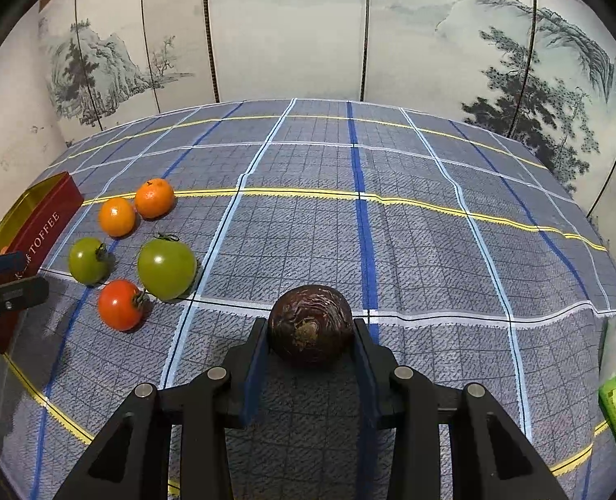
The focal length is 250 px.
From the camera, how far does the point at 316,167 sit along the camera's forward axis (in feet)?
0.779

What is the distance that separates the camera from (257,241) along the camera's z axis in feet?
0.561

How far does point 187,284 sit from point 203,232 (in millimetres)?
58

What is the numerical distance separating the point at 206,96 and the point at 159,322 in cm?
92.0

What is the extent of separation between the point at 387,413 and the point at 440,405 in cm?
1.9

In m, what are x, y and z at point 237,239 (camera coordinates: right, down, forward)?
(-0.049, -0.008, 0.172)

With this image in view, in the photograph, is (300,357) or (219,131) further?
(219,131)

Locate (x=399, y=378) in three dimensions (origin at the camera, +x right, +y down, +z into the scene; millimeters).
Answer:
(30, 41, 69)

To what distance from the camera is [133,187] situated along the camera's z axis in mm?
233

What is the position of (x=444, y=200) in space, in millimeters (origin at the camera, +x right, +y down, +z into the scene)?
(126, -47, 205)

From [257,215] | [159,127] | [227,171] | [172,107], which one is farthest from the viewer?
[172,107]

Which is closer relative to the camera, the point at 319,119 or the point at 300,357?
the point at 300,357

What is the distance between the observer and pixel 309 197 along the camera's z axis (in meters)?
0.203

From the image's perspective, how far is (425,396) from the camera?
60mm

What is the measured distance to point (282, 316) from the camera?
0.339 ft

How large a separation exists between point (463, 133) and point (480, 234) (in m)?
0.295

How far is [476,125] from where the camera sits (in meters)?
0.576

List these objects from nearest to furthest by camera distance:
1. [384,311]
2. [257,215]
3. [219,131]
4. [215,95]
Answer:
[384,311], [257,215], [219,131], [215,95]

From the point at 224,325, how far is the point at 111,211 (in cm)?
14.4

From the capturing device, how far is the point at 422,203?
200 mm

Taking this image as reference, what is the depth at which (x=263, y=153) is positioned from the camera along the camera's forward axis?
0.861 feet

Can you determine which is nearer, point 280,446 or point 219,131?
point 280,446

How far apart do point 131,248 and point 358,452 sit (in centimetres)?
20.8
